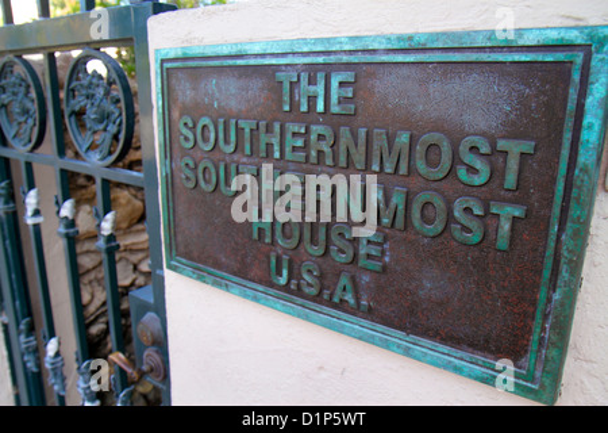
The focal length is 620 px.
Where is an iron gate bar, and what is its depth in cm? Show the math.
Position in the image: (43, 288)
Opposite edges: (24, 161), (60, 405)
Size in the image = √((60 − 24)² + (405 − 161)²) = 247 px
Real size ≈ 40.4 cm
Distance from the camera = focal length × real size ÷ size in the image = 620 × 40.4 ÷ 247 = 101.4 cm
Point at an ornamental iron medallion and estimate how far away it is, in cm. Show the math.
Position in the image: (99, 108)
Opposite edges: (89, 49), (107, 165)
Size in the image = √((107 − 89)² + (165 − 49)²) = 117 px
Real size ≈ 16.0 cm
Distance from the camera = focal length × real size ÷ size in the image = 620 × 16.0 ÷ 117 = 84.8 cm
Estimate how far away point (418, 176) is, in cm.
61.1
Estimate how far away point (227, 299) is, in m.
0.78
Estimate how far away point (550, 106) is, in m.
0.55
